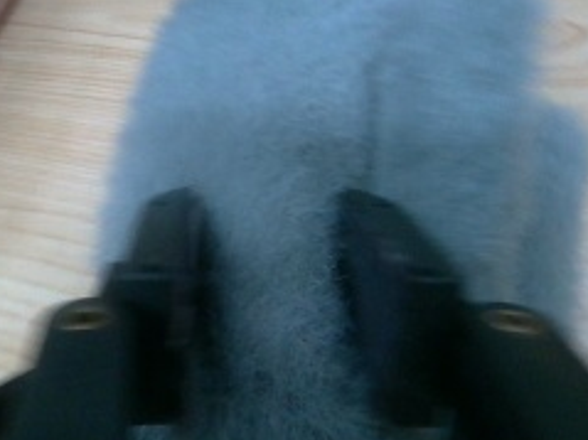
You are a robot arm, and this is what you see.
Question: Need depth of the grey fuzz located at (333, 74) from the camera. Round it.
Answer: The depth is 12 cm.

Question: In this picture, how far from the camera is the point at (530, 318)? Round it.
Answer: Estimated at 8 cm.

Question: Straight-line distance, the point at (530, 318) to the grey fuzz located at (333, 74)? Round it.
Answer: Just about 7 cm.

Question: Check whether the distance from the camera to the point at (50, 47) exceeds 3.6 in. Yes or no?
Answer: yes

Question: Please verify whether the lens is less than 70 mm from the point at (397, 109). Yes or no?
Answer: no

